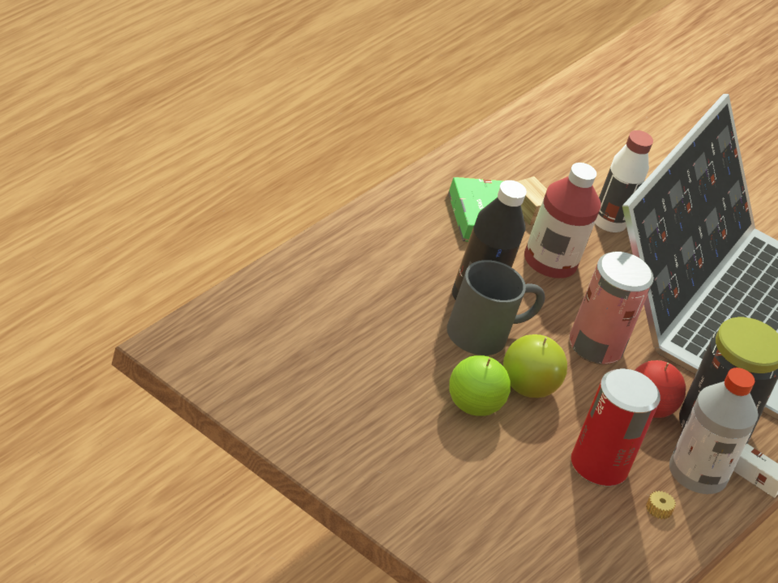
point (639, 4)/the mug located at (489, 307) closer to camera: the mug located at (489, 307)
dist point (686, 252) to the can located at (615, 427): 0.37 metres
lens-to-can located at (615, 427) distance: 2.76 metres
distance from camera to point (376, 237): 3.05 metres
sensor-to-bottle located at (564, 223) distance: 3.02 metres
